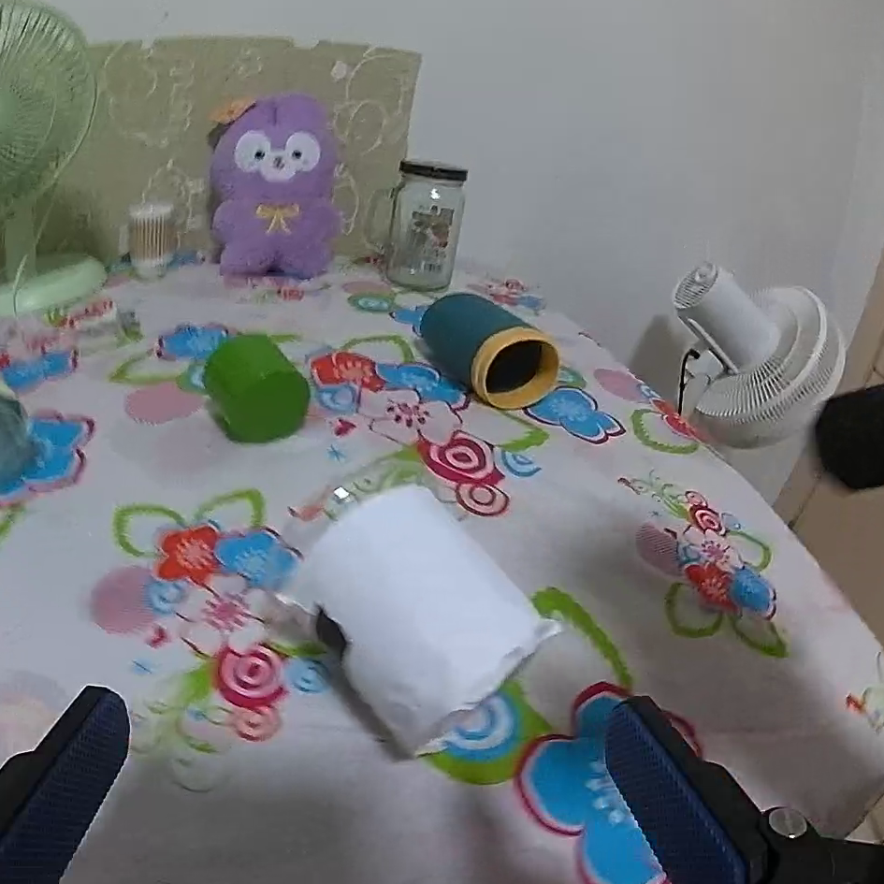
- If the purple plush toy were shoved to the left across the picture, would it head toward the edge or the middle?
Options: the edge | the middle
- the edge
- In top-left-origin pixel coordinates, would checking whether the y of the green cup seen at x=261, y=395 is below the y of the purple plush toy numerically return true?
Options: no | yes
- no
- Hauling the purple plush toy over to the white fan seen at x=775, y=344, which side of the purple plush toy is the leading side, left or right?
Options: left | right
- right
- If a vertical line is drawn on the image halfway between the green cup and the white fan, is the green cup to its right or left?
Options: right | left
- left
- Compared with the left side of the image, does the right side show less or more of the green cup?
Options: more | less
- less
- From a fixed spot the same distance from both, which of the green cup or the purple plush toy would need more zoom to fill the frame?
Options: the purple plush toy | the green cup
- the green cup
